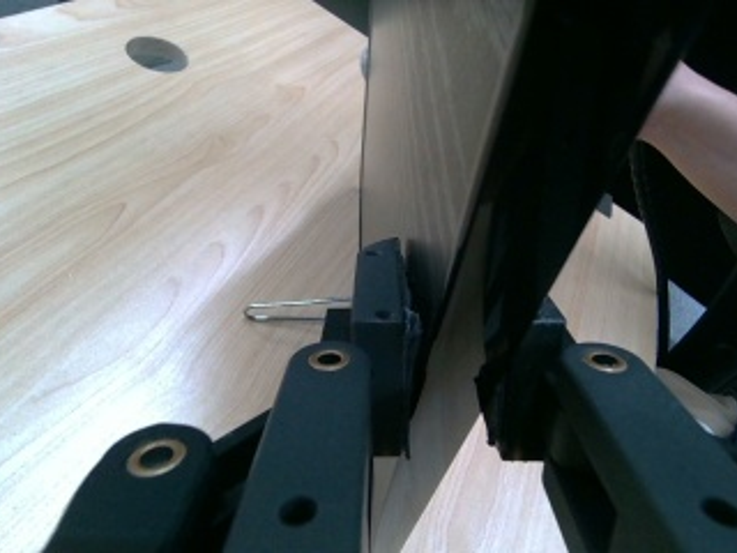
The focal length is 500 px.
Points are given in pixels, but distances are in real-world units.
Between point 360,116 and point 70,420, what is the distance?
0.362 meters

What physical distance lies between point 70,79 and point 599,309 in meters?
0.476

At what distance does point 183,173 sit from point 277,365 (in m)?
0.160

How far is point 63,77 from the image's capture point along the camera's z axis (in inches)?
14.73

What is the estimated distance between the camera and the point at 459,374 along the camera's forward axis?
8.3 centimetres

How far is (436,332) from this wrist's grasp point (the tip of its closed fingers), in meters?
0.029

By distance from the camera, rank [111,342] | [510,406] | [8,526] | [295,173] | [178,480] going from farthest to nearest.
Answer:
[295,173] > [111,342] > [8,526] > [510,406] > [178,480]

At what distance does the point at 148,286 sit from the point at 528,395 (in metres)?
0.270

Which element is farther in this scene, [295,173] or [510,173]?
[295,173]

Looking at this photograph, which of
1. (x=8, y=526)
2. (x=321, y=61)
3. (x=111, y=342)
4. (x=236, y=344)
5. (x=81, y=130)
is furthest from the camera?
(x=321, y=61)

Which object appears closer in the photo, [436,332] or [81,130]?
[436,332]

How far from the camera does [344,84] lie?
516 millimetres

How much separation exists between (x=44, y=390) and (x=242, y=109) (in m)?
0.275

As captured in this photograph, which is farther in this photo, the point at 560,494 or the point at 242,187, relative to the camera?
the point at 242,187

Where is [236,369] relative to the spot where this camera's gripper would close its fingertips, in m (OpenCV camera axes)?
(-0.089, 0.051, 0.178)

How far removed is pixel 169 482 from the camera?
0.056 m

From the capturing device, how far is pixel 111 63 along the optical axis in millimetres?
403

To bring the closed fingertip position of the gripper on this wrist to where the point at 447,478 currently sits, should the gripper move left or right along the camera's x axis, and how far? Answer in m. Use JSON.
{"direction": "right", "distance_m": 0.034}

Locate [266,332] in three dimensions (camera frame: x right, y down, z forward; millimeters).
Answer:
(-63, 35, 311)

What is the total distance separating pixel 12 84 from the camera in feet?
1.156

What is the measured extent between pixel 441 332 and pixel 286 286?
26.4 cm

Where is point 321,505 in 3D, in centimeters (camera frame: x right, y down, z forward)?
(-0.5, 2.3, 5.1)

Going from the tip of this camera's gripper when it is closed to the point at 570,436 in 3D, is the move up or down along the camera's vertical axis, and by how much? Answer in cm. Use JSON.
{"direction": "down", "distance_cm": 2.2}

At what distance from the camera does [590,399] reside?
0.215 ft

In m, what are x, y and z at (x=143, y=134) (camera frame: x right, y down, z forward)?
(-0.164, -0.104, 0.370)

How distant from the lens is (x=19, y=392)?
242 millimetres

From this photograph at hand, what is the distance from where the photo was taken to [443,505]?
0.287 m
